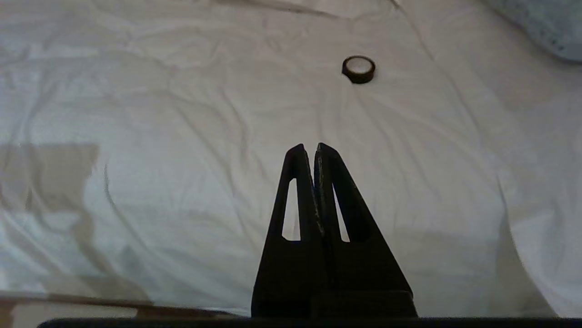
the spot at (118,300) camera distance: 44.1 cm
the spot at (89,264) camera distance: 37.9 cm
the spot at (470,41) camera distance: 45.1 cm
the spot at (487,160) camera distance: 33.6 cm
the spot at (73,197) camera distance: 33.2 cm
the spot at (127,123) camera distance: 37.7 cm
